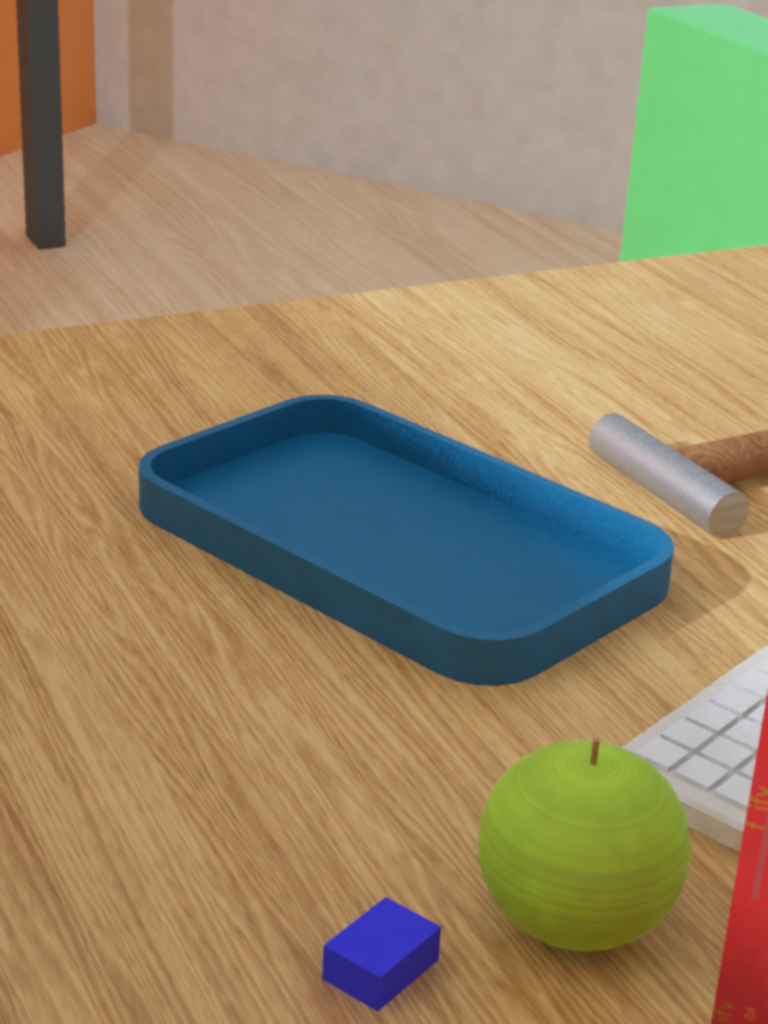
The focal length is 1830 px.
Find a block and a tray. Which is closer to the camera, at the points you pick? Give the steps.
Block: at (381, 953), depth ≈ 63.3 cm
Tray: at (409, 535), depth ≈ 94.0 cm
Depths: 63.3 < 94.0
Closer: block
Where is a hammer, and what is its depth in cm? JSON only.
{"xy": [686, 470], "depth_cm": 97.3}
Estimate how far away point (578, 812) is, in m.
0.629
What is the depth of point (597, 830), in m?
0.626
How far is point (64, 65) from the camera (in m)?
4.388
